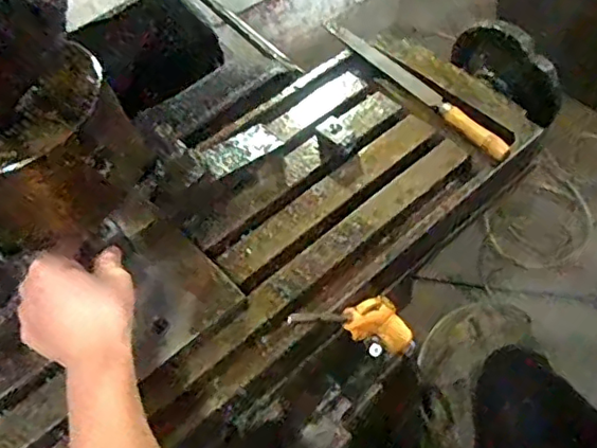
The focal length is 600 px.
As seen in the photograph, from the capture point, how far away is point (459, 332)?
1238 mm

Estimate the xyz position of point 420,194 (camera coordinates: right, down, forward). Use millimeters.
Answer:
(115, -28, 551)

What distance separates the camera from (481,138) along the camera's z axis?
56.3 cm

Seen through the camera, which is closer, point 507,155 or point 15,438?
point 15,438

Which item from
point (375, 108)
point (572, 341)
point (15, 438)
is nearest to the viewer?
point (15, 438)

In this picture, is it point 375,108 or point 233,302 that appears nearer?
point 233,302

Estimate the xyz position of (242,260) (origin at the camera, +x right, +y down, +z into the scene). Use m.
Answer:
(-0.046, 0.031, 0.531)

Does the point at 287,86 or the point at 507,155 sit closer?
the point at 507,155

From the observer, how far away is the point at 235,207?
56.6 centimetres

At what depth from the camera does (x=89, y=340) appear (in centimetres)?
42.4

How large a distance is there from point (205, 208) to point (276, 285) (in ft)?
0.344

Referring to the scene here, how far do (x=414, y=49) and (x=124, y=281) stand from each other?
1.351 ft

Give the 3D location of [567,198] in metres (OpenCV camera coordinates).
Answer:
(0.693, -0.066, 1.478)

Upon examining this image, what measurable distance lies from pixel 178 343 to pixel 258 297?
0.075 m

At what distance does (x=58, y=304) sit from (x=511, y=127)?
1.423ft

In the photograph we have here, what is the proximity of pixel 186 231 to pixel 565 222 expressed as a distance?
1.207 metres

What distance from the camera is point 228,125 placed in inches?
25.16

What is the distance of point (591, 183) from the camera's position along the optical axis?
147.0 centimetres

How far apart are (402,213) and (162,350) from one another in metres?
0.238

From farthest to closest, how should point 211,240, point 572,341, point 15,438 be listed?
point 572,341 → point 211,240 → point 15,438

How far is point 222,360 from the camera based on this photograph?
492 millimetres

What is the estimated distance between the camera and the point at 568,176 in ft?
4.873

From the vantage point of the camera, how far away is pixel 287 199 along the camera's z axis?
1.886ft
